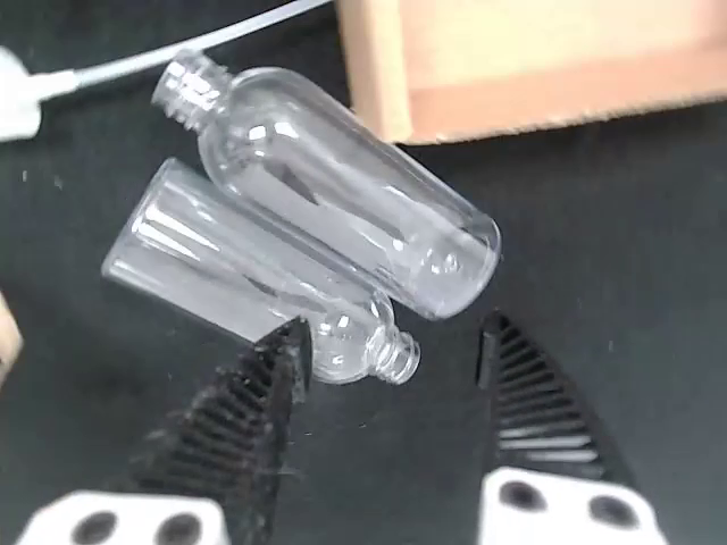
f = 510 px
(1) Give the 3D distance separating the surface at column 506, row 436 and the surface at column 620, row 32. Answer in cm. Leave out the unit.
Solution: 15.4
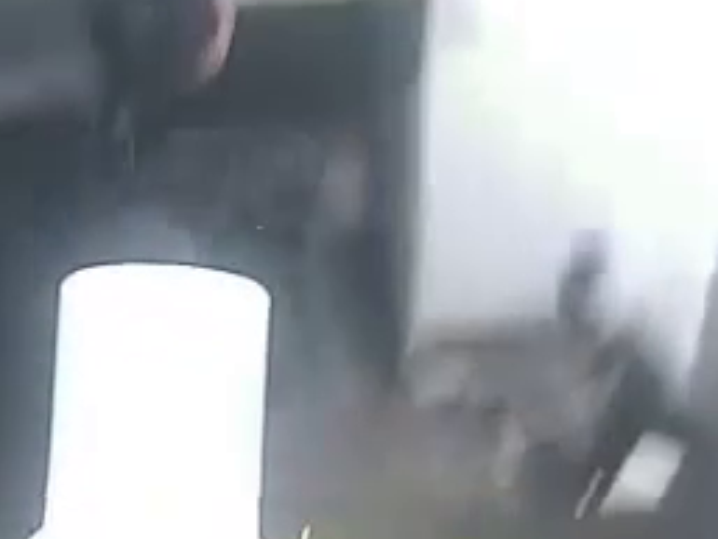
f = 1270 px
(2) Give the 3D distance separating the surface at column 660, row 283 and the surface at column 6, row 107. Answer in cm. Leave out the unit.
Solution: 133.3
